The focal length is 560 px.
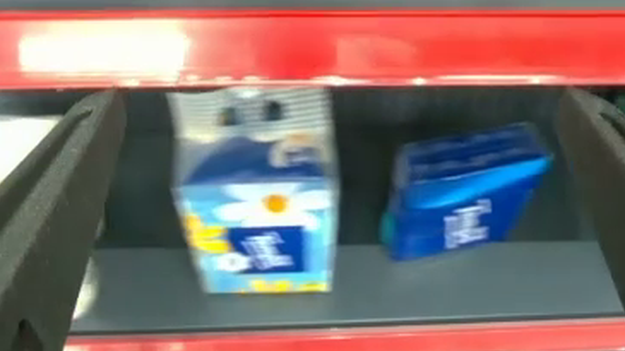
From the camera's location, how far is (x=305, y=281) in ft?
1.989

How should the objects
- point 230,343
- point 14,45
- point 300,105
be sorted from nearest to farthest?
point 14,45 → point 300,105 → point 230,343

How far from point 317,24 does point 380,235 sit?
43.3 centimetres

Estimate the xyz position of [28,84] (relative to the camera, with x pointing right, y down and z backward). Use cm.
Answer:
(-14.4, -4.6, -28.0)

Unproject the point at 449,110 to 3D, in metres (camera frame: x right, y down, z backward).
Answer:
(0.180, -0.086, -0.743)

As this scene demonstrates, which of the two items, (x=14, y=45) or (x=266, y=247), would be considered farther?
(x=266, y=247)

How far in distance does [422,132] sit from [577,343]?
0.299 meters

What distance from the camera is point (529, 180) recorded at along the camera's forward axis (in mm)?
578

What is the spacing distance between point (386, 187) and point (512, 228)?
156mm

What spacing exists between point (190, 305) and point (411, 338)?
23.8 centimetres

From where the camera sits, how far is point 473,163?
550 mm

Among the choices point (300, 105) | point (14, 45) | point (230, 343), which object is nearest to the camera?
point (14, 45)

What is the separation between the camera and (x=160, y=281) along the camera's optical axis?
0.637 meters

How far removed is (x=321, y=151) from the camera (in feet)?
1.609

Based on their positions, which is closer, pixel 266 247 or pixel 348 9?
pixel 348 9

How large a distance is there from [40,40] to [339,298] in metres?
0.441

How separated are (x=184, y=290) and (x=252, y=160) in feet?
0.721

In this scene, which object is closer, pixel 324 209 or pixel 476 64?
pixel 476 64

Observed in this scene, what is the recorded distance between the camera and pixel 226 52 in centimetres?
27.7

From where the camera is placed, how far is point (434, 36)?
28.0 cm

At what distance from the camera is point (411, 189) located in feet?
1.803

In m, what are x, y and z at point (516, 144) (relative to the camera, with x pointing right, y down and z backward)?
(0.201, -0.031, -0.563)

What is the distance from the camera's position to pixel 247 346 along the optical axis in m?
0.611
